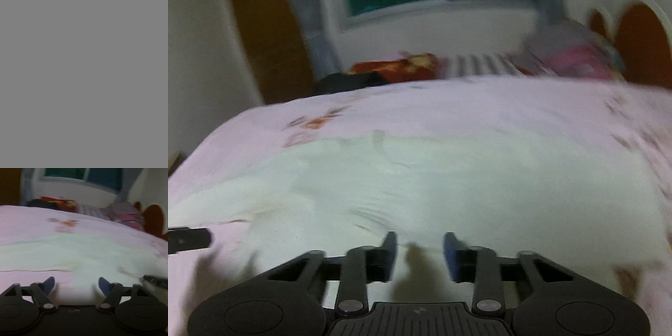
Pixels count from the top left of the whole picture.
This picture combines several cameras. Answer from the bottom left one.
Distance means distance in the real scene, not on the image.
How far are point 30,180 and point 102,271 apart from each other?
1.858 m

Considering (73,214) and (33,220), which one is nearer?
(33,220)

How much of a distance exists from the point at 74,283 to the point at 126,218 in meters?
1.362

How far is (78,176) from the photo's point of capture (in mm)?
1348

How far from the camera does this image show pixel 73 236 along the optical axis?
0.321m

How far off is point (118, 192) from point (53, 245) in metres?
1.908

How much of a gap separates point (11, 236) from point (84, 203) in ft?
5.530

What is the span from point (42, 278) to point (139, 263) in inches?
12.75

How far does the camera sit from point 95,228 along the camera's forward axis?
40.8cm

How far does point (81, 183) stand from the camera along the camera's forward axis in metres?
1.425

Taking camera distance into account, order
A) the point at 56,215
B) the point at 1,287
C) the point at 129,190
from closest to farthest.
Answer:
the point at 1,287 → the point at 56,215 → the point at 129,190

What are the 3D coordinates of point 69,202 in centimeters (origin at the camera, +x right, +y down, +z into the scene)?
(-18.8, -68.1, 117.3)

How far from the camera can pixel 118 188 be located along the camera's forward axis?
1.526m

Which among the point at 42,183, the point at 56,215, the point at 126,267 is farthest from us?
the point at 42,183

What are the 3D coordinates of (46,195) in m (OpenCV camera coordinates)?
(-0.670, -1.042, 1.454)

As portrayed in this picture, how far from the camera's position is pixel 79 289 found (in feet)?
0.627

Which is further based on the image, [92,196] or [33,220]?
[92,196]

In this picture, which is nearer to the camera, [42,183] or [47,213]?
[47,213]

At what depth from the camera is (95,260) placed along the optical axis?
0.268 metres

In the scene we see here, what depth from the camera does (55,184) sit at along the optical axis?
136.4 centimetres

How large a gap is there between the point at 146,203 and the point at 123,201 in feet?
1.482

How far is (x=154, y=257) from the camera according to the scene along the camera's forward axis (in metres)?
0.386

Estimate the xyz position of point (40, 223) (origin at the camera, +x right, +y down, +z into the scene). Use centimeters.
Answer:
(-16.9, -11.3, 33.5)
